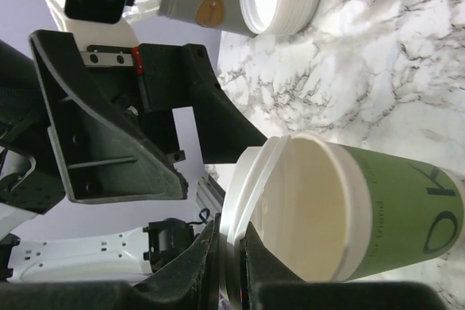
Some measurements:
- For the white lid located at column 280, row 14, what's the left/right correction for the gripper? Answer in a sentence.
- The horizontal offset in the image from the tool tip to the white lid located at column 280, row 14 is 0.047 meters right.
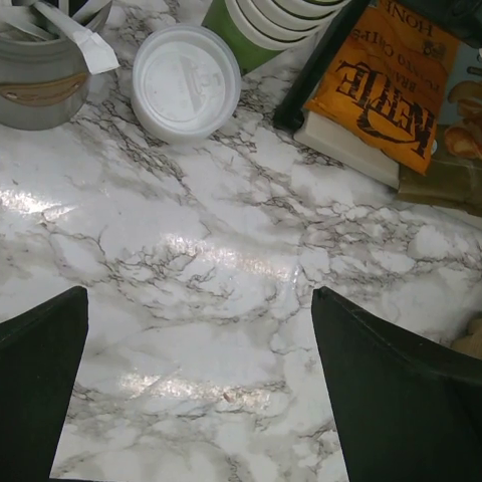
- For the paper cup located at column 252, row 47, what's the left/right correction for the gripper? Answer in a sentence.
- The horizontal offset in the image from the tool tip to the paper cup located at column 252, row 47 is 0.037 meters right.
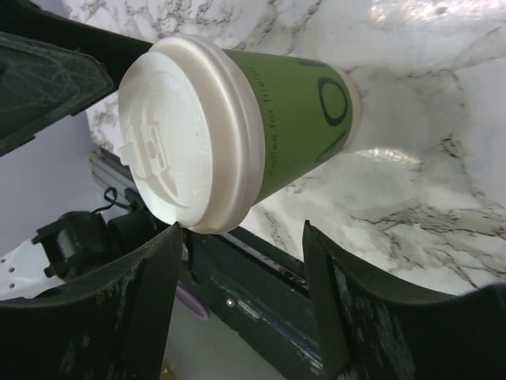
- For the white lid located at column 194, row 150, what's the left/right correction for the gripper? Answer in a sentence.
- The horizontal offset in the image from the tool tip to the white lid located at column 194, row 150 is 0.018 meters left.
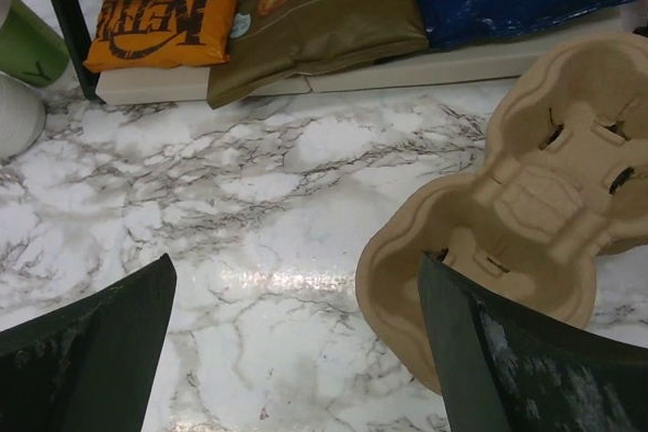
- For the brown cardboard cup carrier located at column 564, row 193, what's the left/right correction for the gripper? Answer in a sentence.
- The horizontal offset in the image from the tool tip to the brown cardboard cup carrier located at column 564, row 193 is 0.134 meters right.
